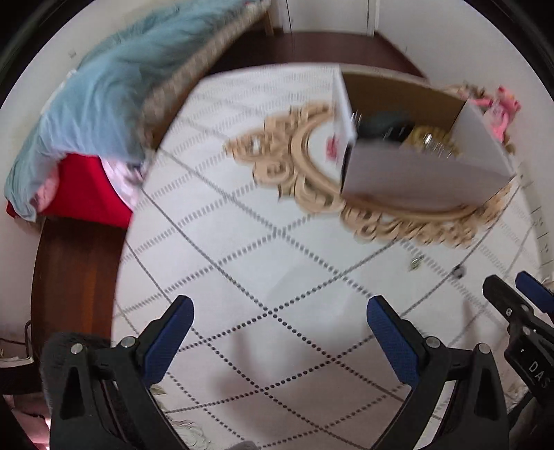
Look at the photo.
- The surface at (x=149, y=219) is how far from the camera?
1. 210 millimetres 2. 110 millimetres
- 1. 210 millimetres
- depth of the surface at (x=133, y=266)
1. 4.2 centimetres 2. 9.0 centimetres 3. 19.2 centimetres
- 3. 19.2 centimetres
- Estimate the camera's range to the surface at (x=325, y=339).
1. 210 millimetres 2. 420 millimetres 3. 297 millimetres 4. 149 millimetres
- 4. 149 millimetres
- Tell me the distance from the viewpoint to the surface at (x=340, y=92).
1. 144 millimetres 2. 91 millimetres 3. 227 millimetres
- 1. 144 millimetres
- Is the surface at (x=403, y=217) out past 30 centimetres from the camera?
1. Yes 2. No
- 2. No
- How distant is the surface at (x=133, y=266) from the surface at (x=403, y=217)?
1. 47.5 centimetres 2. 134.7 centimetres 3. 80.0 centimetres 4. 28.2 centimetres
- 4. 28.2 centimetres
